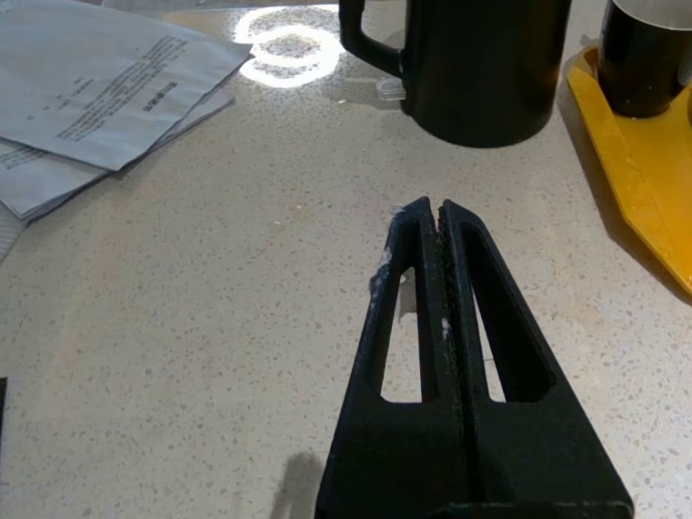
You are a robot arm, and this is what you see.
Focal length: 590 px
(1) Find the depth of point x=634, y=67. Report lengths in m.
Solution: 0.464 m.
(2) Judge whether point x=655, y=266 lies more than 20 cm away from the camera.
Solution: Yep.
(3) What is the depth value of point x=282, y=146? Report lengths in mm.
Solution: 515 mm.
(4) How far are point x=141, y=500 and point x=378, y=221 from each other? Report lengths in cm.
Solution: 24.7 cm.
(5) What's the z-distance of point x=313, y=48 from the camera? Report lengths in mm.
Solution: 605 mm.
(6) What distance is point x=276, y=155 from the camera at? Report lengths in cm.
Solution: 50.9 cm.
